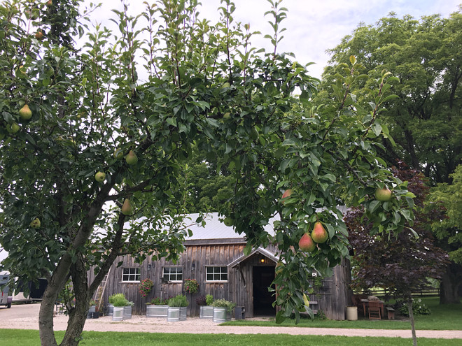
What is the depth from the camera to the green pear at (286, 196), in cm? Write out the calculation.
Edge pixels: (291, 189), (281, 200)
True size across the view ~ 9.9 cm
Apparent size = sqrt((291 - 281)**2 + (200 - 189)**2) = 15 px
Focal length ~ 350 px
Depth = focal length * true size / apparent size = 350 * 9.9 / 15 = 231.0 cm
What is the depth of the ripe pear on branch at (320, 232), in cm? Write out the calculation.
Edge pixels: (319, 221), (319, 243)
True size across the view ~ 12.0 cm
Apparent size = 243 - 221 = 22 px
Depth = focal length * true size / apparent size = 350 * 12.0 / 22 = 190.9 cm
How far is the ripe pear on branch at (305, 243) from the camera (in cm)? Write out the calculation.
Edge pixels: (306, 232), (306, 252)
True size across the view ~ 11.0 cm
Apparent size = 252 - 232 = 20 px
Depth = focal length * true size / apparent size = 350 * 11.0 / 20 = 192.5 cm
